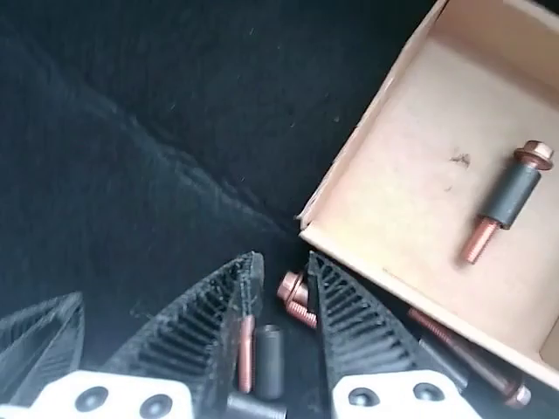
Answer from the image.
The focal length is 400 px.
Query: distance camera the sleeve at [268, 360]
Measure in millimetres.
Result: About 218 millimetres.
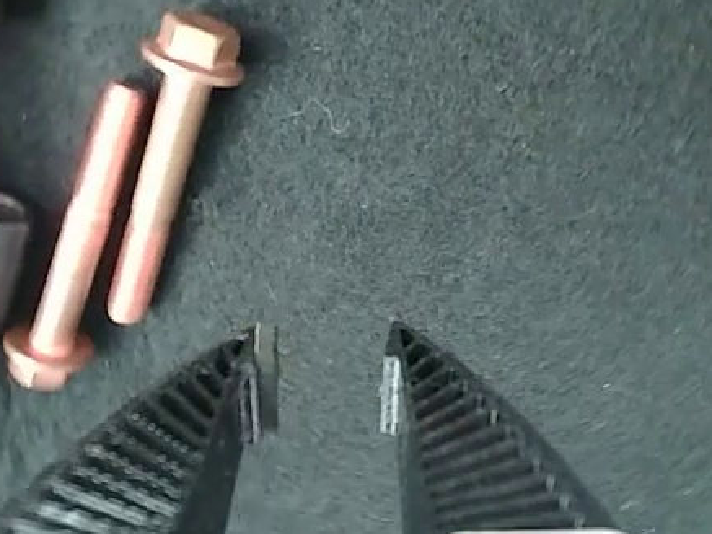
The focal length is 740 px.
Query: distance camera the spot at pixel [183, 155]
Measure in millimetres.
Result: About 158 millimetres.
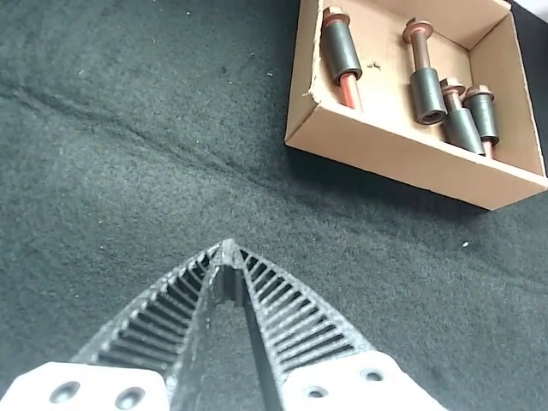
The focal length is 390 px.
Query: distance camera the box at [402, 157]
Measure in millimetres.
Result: About 201 millimetres.
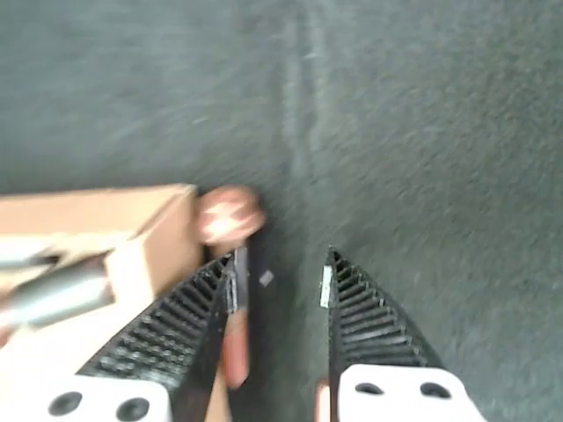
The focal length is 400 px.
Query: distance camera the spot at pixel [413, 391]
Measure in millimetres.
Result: About 72 millimetres.
